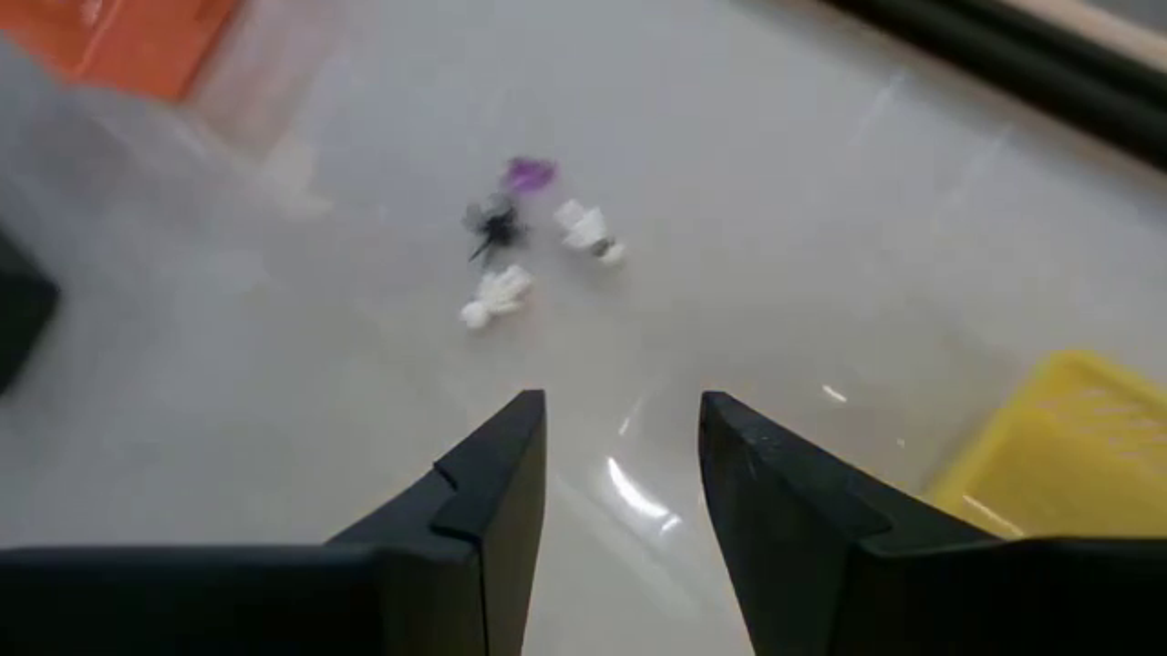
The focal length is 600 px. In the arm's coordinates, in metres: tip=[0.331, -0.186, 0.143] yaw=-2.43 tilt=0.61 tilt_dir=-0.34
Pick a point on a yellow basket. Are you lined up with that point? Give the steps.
Yellow basket: pixel (1060, 474)
Going straight down, the gripper lands at: (722, 427)
Offset right in the image ≈ 0.115 m
Offset up in the image ≈ -0.016 m
Image right, in the arm's axes = (cos(yaw), sin(yaw)) = (cos(-2.43), sin(-2.43)) = (-0.757, -0.653)
Image up, in the arm's axes = (-sin(yaw), cos(yaw)) = (0.653, -0.757)
Move = offset right · image right + offset up · image up = 0.115 · (-0.757, -0.653) + (-0.016) · (0.653, -0.757) = (-0.098, -0.063) m
New position = tip + move = (0.331, -0.186) + (-0.098, -0.063) = (0.233, -0.249) m
Distance to move = √((-0.098)² + (-0.063)²) = 0.117 m
Lined up (within 0.02 m)? 0.117 ≥ 0.02, so no
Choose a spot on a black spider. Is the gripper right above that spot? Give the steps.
Black spider: pixel (493, 219)
Going straight down, the gripper lands at: (722, 427)
Offset right in the image ≈ -0.100 m
Offset up in the image ≈ 0.095 m
Image right, in the arm's axes = (cos(yaw), sin(yaw)) = (cos(-2.43), sin(-2.43)) = (-0.757, -0.653)
Image up, in the arm's axes = (-sin(yaw), cos(yaw)) = (0.653, -0.757)
Move = offset right · image right + offset up · image up = -0.100 · (-0.757, -0.653) + 0.095 · (0.653, -0.757) = (0.138, -0.007) m
New position = tip + move = (0.331, -0.186) + (0.138, -0.007) = (0.469, -0.193) m
Distance to move = √(0.138² + (-0.007)²) = 0.138 m
Lined up (within 0.02 m)? 0.138 ≥ 0.02, so no
